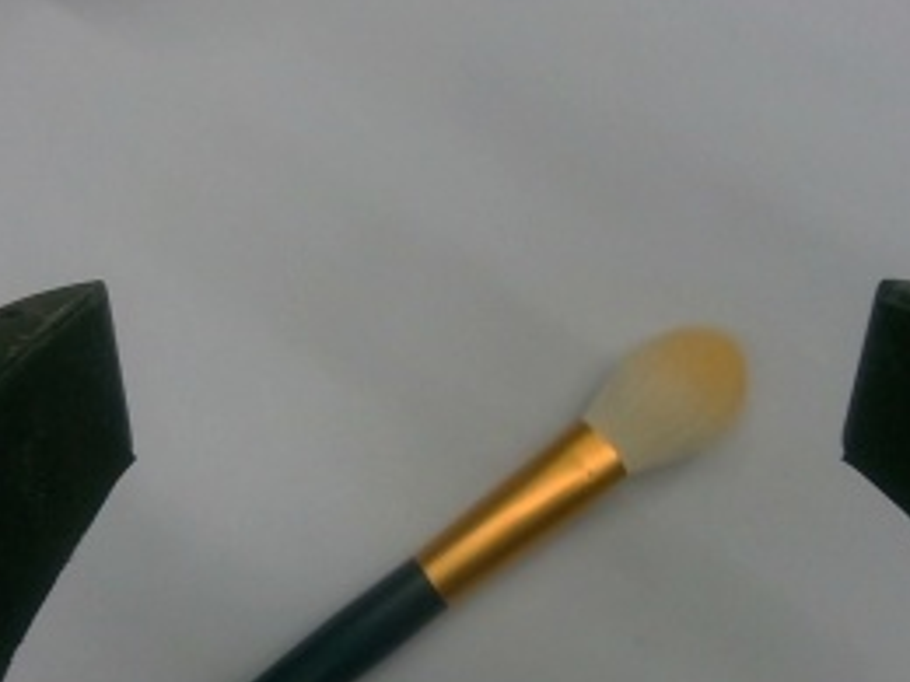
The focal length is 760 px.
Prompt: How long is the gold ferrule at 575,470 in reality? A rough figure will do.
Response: Tip to tip, the gold ferrule at 575,470 measures about 5 centimeters.

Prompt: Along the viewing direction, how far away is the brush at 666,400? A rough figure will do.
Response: The photo places the brush at 666,400 at a depth of 16 centimeters.

